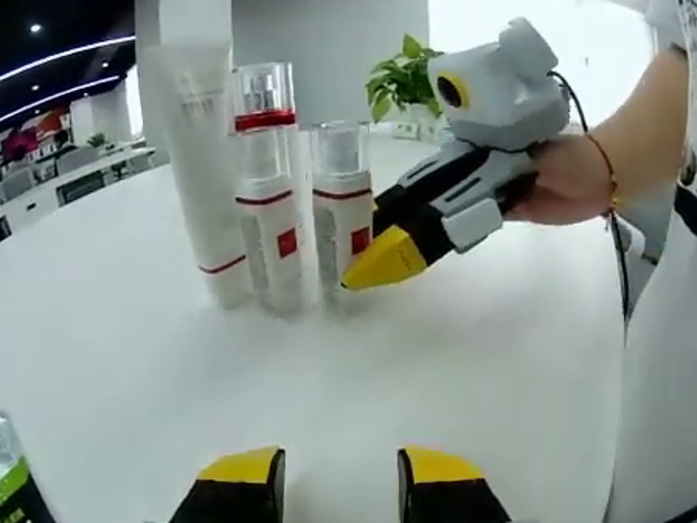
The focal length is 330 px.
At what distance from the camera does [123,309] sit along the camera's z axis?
0.225m

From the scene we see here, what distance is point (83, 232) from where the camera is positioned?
42.2cm

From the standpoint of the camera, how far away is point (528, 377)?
159 millimetres

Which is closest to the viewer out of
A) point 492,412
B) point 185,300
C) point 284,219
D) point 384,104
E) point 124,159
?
point 492,412

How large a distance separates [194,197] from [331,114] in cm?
275.0

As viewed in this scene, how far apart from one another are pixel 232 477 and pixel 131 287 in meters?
0.257

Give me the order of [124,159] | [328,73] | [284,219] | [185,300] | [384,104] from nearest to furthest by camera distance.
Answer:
1. [284,219]
2. [185,300]
3. [384,104]
4. [124,159]
5. [328,73]

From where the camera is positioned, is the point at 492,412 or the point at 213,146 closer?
the point at 492,412

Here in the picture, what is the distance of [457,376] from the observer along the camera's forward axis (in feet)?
0.542

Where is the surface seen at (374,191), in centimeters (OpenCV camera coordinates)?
(3.8, -10.1, 46.3)

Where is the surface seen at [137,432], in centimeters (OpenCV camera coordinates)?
(-11.1, 8.7, 12.8)

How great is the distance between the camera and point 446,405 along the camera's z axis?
0.485 ft

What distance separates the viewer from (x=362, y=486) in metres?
0.112

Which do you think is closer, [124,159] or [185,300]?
[185,300]

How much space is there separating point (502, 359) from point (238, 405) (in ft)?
0.501

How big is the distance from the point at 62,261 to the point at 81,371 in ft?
0.919

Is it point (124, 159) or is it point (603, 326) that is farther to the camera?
point (124, 159)

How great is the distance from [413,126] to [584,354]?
986 millimetres

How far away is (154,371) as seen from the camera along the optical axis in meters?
0.167

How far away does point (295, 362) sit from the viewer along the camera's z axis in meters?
0.178

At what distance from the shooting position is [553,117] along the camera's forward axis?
148 mm

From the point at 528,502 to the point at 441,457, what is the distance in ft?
0.204

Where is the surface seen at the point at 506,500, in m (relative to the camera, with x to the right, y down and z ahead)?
(0.069, 0.098, 0.098)
